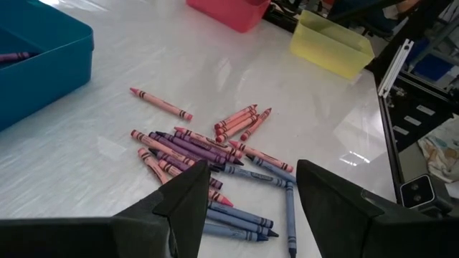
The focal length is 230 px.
[request] Looking from the gripper camera, is the blue crayon at 224,208 or the purple crayon at 228,157 the one closer to the fingertips?
[reply] The blue crayon
[request] Of the blue tray at 40,31 and the pink crayon at 156,101, which one is farther from the gripper's fingertips?
[reply] The blue tray
